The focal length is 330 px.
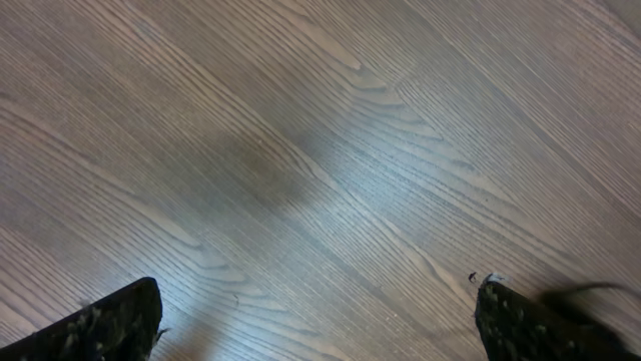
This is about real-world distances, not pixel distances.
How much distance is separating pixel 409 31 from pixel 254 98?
0.646ft

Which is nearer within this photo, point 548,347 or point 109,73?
point 548,347

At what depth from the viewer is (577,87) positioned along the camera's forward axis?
401mm

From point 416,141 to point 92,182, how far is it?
37.9 centimetres

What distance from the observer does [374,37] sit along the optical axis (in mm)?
378

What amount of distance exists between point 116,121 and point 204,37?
13.7 cm

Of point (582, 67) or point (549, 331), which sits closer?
point (549, 331)

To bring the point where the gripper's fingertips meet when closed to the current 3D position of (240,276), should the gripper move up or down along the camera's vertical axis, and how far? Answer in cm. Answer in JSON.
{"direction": "down", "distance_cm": 8.1}

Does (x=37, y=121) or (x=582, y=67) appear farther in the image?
(x=582, y=67)

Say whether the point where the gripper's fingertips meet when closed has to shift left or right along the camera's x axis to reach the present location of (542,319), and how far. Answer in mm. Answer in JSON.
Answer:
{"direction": "right", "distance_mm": 49}

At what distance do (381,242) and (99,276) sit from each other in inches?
13.23

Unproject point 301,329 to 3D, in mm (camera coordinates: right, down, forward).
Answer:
(-25, 184, 403)

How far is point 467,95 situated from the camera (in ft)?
1.286

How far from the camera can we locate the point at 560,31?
0.393 meters

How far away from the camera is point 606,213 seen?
0.419 metres

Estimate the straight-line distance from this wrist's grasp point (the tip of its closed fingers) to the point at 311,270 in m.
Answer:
0.311

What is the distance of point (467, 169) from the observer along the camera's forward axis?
40.0 centimetres

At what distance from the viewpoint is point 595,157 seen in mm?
411

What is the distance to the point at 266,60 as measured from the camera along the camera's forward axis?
37.1cm

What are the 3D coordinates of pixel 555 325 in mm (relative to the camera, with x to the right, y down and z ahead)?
(49, 30, 67)

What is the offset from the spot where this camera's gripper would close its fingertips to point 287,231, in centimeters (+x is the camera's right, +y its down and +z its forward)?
(-3.9, 2.6, 29.5)

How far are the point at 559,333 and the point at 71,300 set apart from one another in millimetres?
477

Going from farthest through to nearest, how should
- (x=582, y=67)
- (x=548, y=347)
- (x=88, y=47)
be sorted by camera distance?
(x=582, y=67) > (x=88, y=47) > (x=548, y=347)

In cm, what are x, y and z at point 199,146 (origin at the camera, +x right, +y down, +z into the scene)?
(-14.0, -3.9, 37.4)

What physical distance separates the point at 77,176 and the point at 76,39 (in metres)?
0.151

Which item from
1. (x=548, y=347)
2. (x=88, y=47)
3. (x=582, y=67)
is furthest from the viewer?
(x=582, y=67)

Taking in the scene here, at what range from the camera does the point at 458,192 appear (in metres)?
0.402
